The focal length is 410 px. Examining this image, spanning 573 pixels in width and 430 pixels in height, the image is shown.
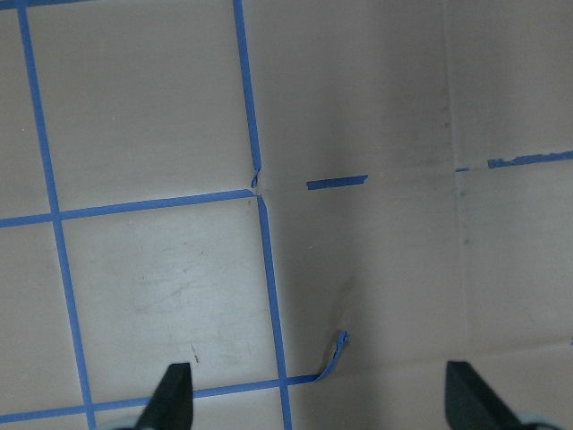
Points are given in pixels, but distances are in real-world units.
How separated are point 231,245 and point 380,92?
0.841ft

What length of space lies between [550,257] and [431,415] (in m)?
0.253

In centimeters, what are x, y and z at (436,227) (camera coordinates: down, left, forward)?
(1.5, -18.1, 51.4)

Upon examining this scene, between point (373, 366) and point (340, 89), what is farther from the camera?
point (373, 366)

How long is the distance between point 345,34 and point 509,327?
1.379 ft

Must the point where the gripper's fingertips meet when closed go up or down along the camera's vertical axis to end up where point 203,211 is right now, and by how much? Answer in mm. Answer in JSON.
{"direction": "up", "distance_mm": 62}

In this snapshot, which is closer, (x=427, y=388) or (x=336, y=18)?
(x=336, y=18)

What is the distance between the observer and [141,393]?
51.5 cm

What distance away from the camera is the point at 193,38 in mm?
477

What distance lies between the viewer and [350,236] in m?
0.509

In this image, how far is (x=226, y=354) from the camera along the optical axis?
1.692ft

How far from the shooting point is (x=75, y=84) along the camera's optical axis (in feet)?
1.560

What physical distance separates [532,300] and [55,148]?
0.614 meters

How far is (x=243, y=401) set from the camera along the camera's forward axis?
20.58 inches

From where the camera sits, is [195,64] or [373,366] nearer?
[195,64]

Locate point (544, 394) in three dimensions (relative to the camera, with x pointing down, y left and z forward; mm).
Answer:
(238, -336, 544)

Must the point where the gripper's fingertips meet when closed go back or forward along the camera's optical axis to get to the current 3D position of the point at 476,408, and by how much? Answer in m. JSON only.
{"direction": "back", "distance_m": 0.040}

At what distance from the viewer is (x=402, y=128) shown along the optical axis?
19.68 inches

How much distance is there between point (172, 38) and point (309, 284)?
33.2 cm

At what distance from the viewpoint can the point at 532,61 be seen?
19.68 inches

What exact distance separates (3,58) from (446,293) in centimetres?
59.5

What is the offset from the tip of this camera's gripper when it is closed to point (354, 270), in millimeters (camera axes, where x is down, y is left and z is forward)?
(11, -67, 353)

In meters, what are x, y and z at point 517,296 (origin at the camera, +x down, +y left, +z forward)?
(0.105, -0.291, 0.528)

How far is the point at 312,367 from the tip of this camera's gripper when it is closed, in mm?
387

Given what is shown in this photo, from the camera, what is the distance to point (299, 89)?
489 mm
